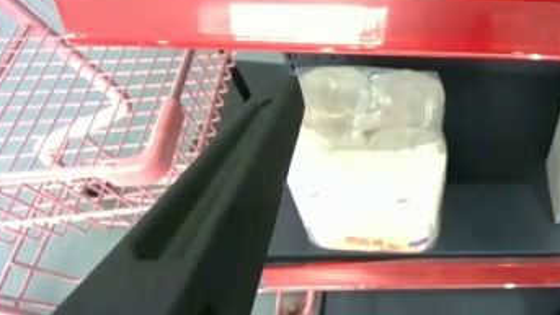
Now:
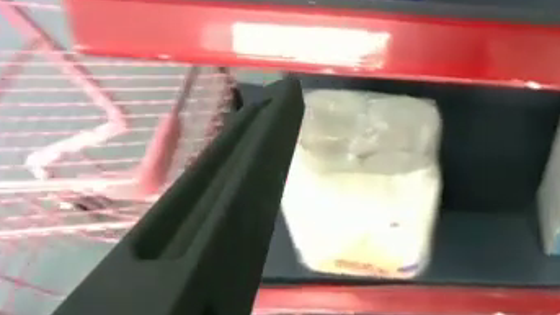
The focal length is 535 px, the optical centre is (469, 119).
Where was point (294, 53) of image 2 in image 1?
[293, 33]
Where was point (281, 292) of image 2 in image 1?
[293, 271]
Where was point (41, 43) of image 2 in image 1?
[36, 29]
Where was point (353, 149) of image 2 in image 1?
[358, 126]
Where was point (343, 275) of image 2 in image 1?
[354, 251]
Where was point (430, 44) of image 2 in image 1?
[431, 19]
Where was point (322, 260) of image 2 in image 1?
[332, 238]
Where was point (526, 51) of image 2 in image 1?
[532, 21]
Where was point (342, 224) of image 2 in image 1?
[350, 201]
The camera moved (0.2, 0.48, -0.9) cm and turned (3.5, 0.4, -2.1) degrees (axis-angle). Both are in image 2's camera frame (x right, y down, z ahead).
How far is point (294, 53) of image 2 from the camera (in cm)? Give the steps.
In image 1: (293, 33)
Lens distortion: small
Without the rotation = (293, 33) rotated by (-3.5, -0.4, 2.1) degrees = (293, 60)
Shift in y = 60 - 53 = 7 px, too small to triangulate
Depth ≈ 33.4 cm
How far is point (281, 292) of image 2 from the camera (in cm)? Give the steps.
In image 1: (293, 271)
Lens distortion: small
Without the rotation = (293, 271) rotated by (-3.5, -0.4, 2.1) degrees = (279, 301)
Shift in y = 301 - 292 = 9 px, too small to triangulate
Depth ≈ 67.5 cm
